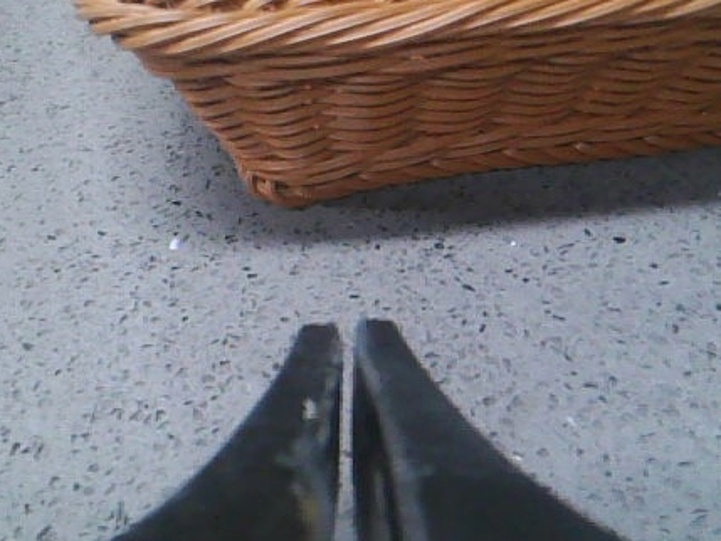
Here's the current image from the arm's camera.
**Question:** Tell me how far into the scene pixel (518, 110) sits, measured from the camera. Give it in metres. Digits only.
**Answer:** 0.204

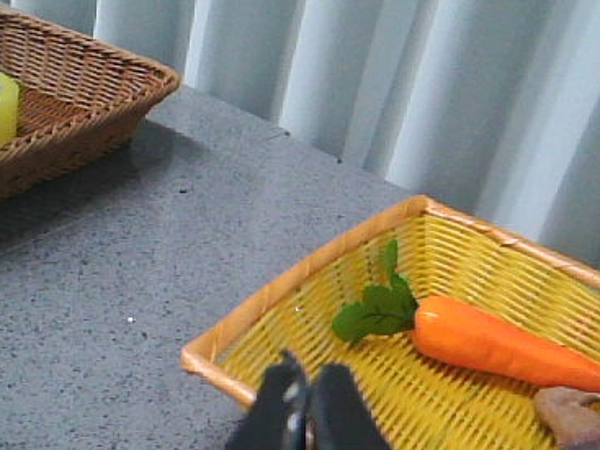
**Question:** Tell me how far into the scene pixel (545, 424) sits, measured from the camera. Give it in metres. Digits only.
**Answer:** 0.489

